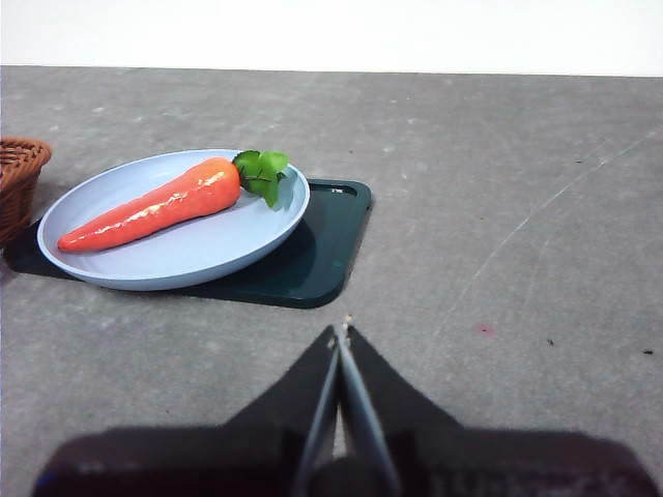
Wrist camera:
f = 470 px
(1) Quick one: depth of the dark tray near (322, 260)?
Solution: Around 34 cm.
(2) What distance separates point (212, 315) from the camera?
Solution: Approximately 31 cm.
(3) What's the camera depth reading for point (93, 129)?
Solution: The camera is 58 cm from point (93, 129).
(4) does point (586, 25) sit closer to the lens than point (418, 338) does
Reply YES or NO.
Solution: NO.
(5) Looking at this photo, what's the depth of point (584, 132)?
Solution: I'd say 51 cm.
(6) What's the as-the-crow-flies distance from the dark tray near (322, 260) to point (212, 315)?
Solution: I get 9 cm.
